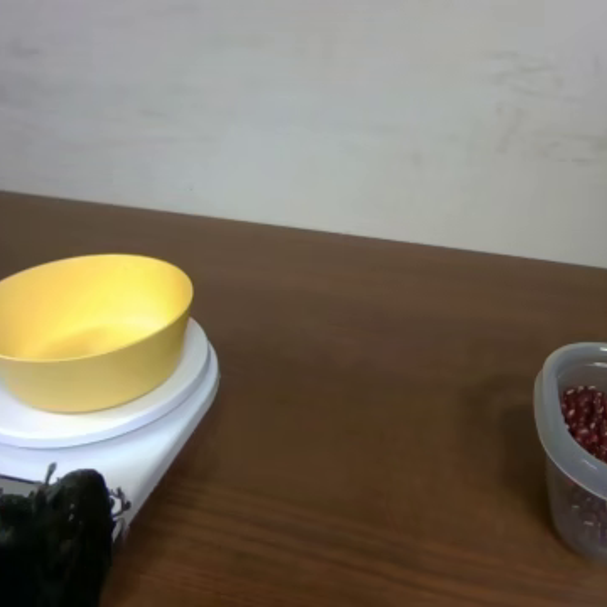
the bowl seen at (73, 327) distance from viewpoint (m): 0.360
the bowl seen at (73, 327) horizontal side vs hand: left
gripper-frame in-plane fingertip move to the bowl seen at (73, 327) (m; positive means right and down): (-0.203, 0.093)
